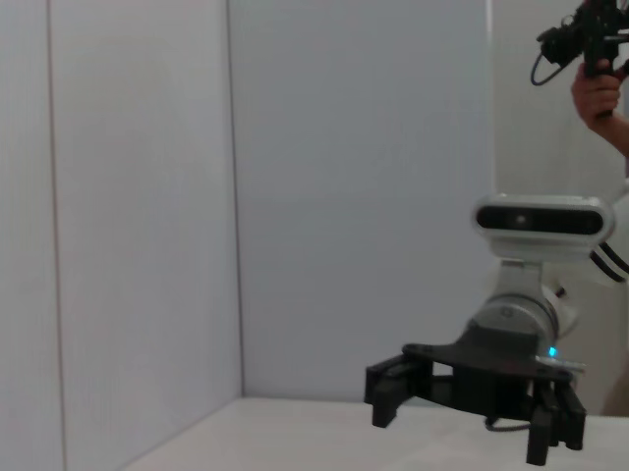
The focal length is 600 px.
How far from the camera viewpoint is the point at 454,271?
819mm

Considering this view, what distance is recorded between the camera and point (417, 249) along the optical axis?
82.8cm

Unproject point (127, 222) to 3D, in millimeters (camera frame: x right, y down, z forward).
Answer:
(-198, -18, 658)

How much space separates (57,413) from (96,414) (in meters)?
0.056

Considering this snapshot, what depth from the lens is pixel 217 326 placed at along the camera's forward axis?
838 millimetres

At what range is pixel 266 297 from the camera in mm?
888

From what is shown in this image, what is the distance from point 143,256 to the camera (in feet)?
2.247

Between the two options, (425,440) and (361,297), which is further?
(361,297)

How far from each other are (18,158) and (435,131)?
51.7 centimetres

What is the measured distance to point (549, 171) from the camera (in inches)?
61.26

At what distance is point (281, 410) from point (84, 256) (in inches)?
15.30

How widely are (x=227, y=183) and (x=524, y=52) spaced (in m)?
1.017

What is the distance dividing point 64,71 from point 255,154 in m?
0.339

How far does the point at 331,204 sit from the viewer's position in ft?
2.791

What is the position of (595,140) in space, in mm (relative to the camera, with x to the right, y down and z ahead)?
(731, -249, 1539)

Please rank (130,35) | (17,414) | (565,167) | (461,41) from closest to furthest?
(17,414)
(130,35)
(461,41)
(565,167)

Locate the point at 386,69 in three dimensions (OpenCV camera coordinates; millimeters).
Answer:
(107, -230, 814)

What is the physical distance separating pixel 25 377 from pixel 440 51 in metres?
0.623

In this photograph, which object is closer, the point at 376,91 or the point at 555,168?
the point at 376,91

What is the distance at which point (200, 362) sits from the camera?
31.35 inches

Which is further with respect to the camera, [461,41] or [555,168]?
[555,168]

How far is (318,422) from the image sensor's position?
79.9cm

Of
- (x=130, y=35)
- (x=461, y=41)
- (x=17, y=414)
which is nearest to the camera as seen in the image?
(x=17, y=414)
